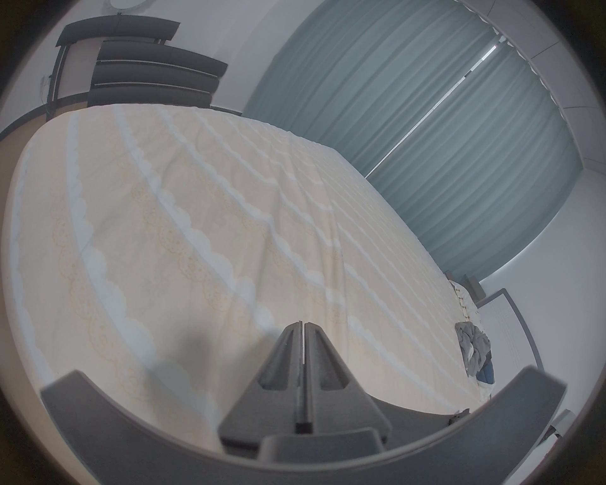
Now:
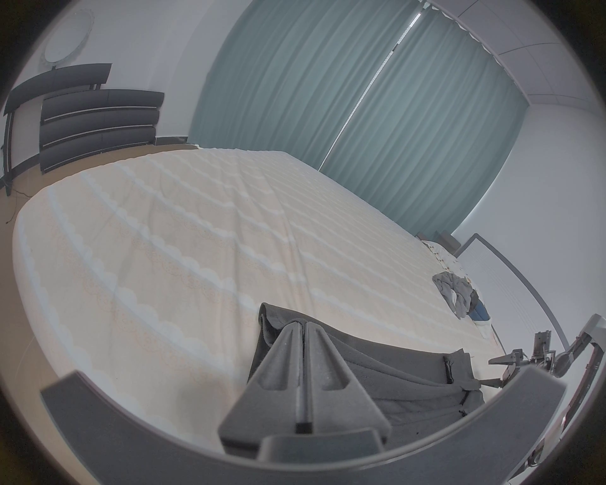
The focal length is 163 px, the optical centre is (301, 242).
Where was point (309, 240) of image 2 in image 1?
[354, 251]
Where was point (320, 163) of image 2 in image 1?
[368, 171]
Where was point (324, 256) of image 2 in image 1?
[367, 276]
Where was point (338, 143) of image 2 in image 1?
[392, 155]
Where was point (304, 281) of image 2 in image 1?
[343, 304]
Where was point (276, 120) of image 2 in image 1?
[334, 116]
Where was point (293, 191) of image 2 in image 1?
[342, 190]
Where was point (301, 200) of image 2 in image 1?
[349, 203]
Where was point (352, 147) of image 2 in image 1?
[405, 164]
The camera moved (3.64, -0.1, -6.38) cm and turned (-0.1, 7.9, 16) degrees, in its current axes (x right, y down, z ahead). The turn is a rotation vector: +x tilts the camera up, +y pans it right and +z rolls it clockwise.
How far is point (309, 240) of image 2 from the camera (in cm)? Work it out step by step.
Match in image 1: (354, 251)
Lens distortion: small
With the camera's turn undone = (354, 251) rotated by (0.1, -7.9, -16) degrees = (331, 239)
Shift in x = 331 - 309 = 22 px
Pixels from centre = 331 - 301 = 30 px
Depth = (focal length * move right - pixels from centre * move ahead) / shift = (163 * 3.64 - 30 * (-6.38)) / 22 = (593.32 - (-191.4)) / 22 = 784.72 / 22 = 35.7 cm
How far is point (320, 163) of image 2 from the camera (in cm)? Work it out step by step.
Match in image 1: (368, 171)
Lens distortion: too large to triangulate
Depth by eye ≈ 148.0 cm
